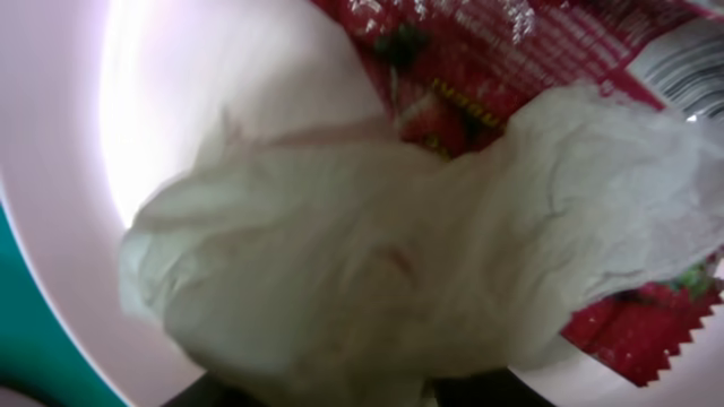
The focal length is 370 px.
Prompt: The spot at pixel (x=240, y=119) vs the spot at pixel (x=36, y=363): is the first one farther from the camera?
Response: No

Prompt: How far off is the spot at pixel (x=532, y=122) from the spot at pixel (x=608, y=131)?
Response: 1.6 centimetres

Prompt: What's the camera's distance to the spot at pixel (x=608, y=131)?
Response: 7.6 centimetres

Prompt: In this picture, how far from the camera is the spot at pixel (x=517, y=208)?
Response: 7.7 centimetres

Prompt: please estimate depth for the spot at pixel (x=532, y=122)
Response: 7.6 centimetres

